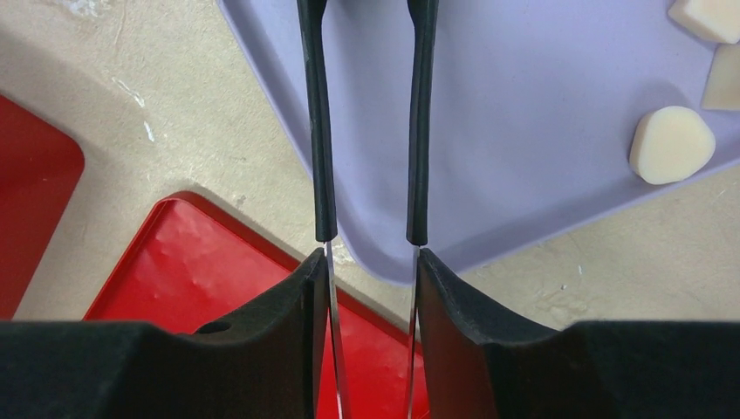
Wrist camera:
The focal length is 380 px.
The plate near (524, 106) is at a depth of 17.4 cm.
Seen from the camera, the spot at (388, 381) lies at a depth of 23.2 cm.
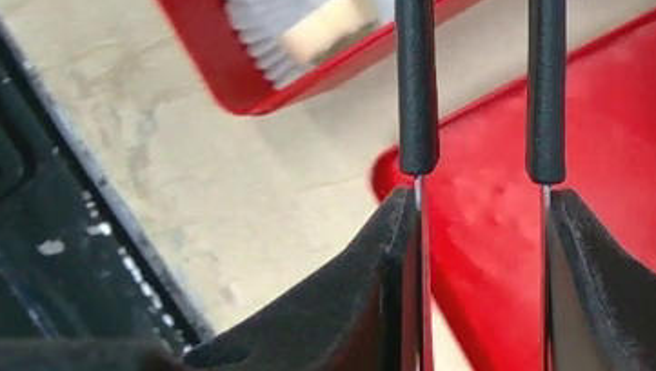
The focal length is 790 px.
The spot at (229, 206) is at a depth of 37.0 cm.
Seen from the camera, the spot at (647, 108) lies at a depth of 28.2 cm.
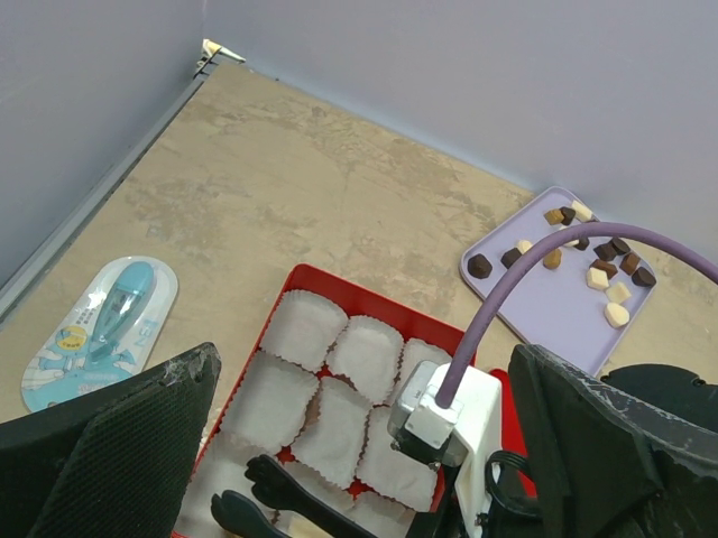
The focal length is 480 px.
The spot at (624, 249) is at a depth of 71.1 cm.
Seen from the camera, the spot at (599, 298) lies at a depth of 65.0 cm.
